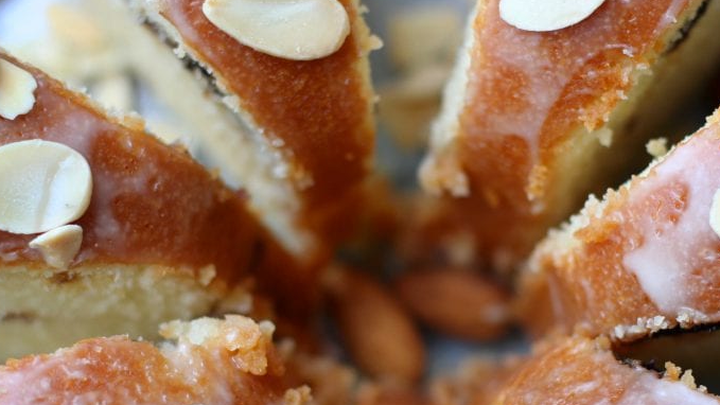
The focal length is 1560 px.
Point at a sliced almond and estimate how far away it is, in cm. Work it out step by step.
Position in the image: (280, 16)
Endpoints: (205, 0), (349, 33)
Apparent size = √((349 − 205)² + (33 − 0)²) = 148 px
Actual size ≈ 1.9 cm
Depth = focal length × actual size / apparent size = 1560 × 1.9 / 148 = 20.0 cm
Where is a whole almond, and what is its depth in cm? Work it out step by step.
Position in the image: (375, 327)
Endpoints: (333, 269), (416, 381)
Apparent size = √((416 − 333)² + (381 − 269)²) = 139 px
Actual size ≈ 2.2 cm
Depth = focal length × actual size / apparent size = 1560 × 2.2 / 139 = 24.7 cm
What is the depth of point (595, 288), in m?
0.21
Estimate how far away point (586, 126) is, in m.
0.21
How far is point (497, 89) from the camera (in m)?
0.21
